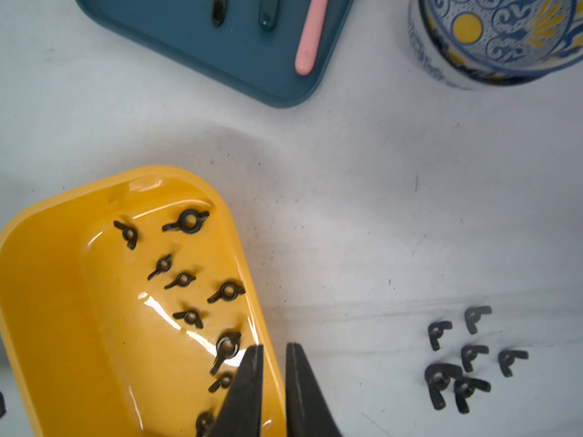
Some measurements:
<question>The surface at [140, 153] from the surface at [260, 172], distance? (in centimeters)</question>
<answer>I'd say 10.8 centimeters.</answer>
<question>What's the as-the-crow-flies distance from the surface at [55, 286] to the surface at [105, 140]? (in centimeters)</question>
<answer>Around 12.0 centimeters.</answer>
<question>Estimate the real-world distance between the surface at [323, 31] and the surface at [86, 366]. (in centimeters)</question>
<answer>That's roughly 32.7 centimeters.</answer>
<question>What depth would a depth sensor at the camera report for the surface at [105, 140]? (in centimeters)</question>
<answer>Around 20.8 centimeters.</answer>
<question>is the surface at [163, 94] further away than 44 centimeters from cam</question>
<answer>No</answer>
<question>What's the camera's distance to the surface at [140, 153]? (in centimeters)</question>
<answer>Close to 21.0 centimeters.</answer>
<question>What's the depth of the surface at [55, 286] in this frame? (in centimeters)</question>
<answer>It's roughly 18.3 centimeters from the lens.</answer>
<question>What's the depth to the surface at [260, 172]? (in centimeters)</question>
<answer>Approximately 21.7 centimeters.</answer>
